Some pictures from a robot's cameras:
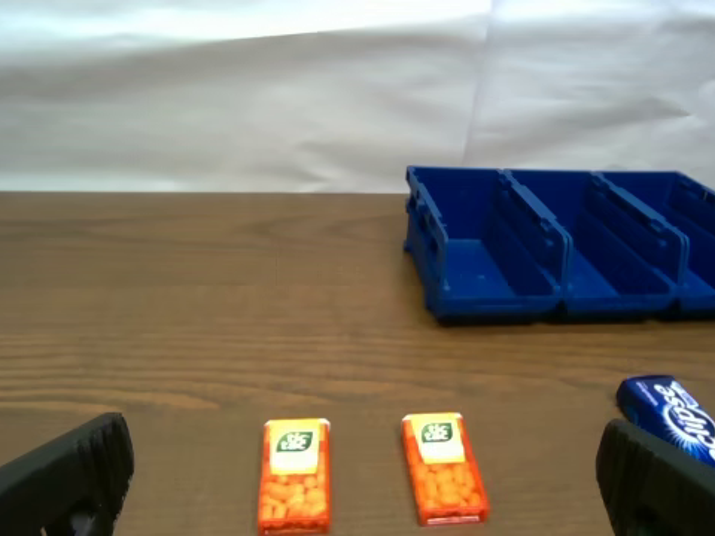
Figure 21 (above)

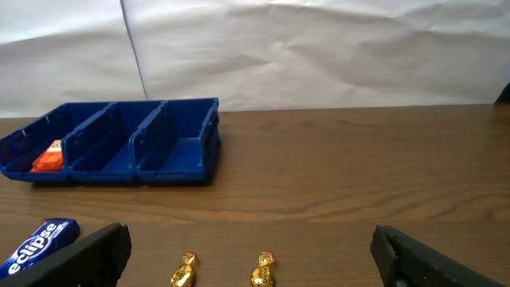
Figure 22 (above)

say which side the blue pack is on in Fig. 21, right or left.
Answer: right
